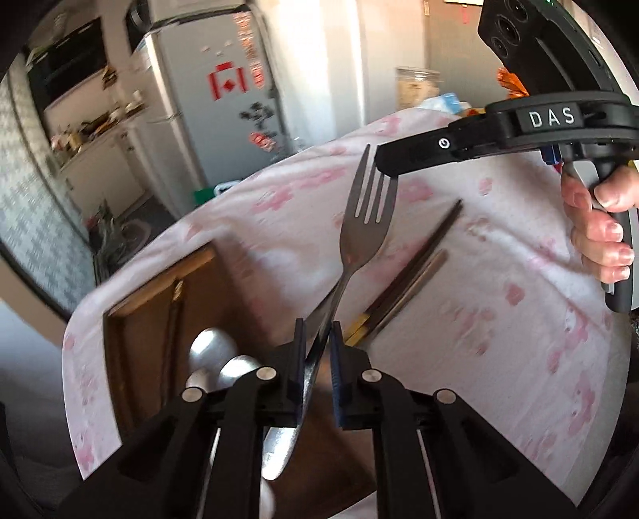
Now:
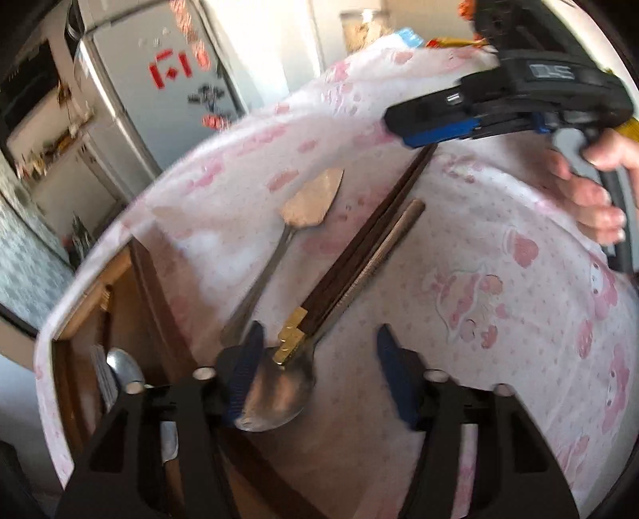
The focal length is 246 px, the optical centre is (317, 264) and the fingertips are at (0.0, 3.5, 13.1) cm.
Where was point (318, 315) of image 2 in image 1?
[372, 324]
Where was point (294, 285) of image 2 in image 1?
[356, 301]
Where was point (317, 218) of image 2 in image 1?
[371, 253]
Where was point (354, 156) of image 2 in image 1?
[400, 208]
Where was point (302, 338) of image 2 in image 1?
[361, 338]
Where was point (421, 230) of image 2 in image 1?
[444, 273]
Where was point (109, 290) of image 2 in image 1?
[183, 281]
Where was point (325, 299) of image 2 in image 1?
[375, 315]
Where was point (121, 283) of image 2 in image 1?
[194, 277]
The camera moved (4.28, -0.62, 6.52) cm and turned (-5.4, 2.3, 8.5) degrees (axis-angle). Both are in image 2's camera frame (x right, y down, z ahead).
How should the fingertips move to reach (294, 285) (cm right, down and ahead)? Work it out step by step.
In image 1: (356, 301)
Lens distortion: small
With the camera's turn undone = (356, 301) rotated by (5.4, -2.3, -8.5) degrees = (349, 272)
Parallax in x = 349 - 294 = 55 px
Pixels from centre = 349 - 317 = 32 px
Depth = (focal length * move right - pixels from centre * move ahead) / parallax = (246 * 4.28 - 32 * 6.52) / 55 = (1052.88 - 208.64) / 55 = 844.24 / 55 = 15.3 cm
Right of the camera = (x - centre x) * depth / focal length = (294 - 317) * 15.3 / 246 = -1.4 cm
Down from the camera = (y - centre y) * depth / focal length = (285 - 264) * 15.3 / 246 = 1.3 cm
From the fingertips = (right, down, depth) - fingertips = (-1.4, 1.3, 15.3) - (0.0, 3.5, 13.1) = (-1.4, -2.2, 2.2) cm
Between the fingers? no
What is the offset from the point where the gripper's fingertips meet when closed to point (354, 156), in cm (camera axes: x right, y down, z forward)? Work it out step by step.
In image 1: (400, 208)
Lens distortion: too large to triangulate
Depth by eye ≈ 21.9 cm
Right of the camera ≈ 3.5 cm
Down from the camera ≈ -10.4 cm
From the fingertips = (right, down, depth) - fingertips = (3.5, -10.4, 21.9) - (0.0, 3.5, 13.1) = (3.5, -13.9, 8.8) cm
Between the fingers? no
